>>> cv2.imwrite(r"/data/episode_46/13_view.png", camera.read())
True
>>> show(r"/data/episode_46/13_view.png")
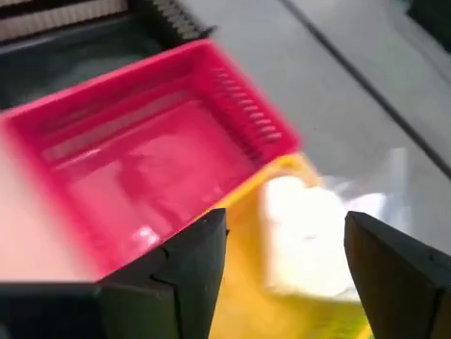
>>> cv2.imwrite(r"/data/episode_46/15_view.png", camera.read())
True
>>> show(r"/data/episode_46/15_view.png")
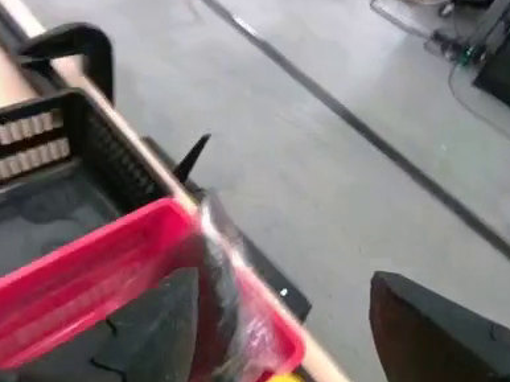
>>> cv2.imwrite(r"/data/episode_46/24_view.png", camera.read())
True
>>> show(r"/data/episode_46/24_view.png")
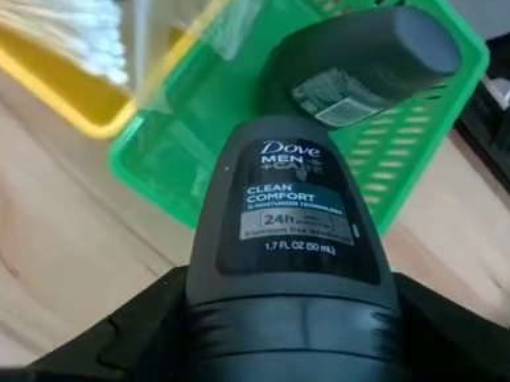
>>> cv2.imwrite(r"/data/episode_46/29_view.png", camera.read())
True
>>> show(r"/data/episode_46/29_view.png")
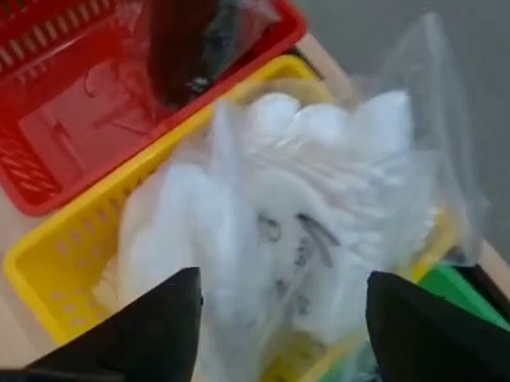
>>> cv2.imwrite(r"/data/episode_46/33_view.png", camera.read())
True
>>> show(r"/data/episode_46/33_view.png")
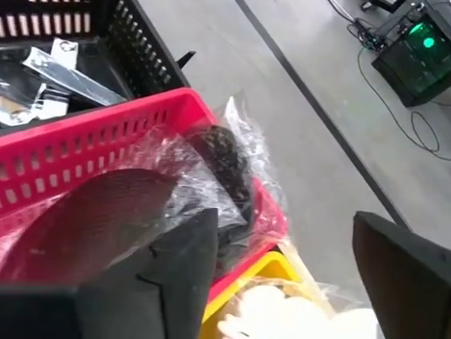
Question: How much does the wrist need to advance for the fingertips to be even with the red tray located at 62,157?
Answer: 0.063 m

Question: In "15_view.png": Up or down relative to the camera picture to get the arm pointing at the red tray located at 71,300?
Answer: down

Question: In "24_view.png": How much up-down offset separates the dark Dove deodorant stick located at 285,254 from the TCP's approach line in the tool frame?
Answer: 0.019 m up

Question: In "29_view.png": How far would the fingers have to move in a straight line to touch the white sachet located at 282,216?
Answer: 0.043 m

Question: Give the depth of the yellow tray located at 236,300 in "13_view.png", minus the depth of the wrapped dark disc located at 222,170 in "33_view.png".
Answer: 0.043 m

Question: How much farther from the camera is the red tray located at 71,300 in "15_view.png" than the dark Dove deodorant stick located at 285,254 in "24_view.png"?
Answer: 0.151 m

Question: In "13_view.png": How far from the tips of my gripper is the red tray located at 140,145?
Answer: 0.172 m

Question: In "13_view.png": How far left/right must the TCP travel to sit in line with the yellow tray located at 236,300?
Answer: 0.024 m to the left

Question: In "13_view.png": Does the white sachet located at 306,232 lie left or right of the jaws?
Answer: right

